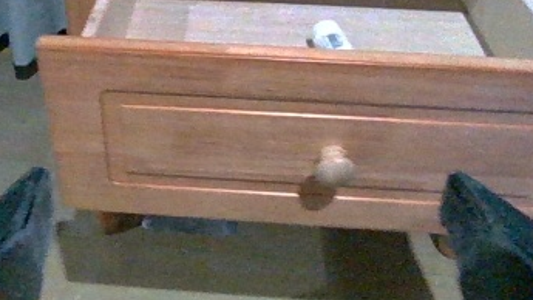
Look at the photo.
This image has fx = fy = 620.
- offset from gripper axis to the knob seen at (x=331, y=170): right 0.085 metres, down 0.191 metres
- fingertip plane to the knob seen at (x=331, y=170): 0.235 metres
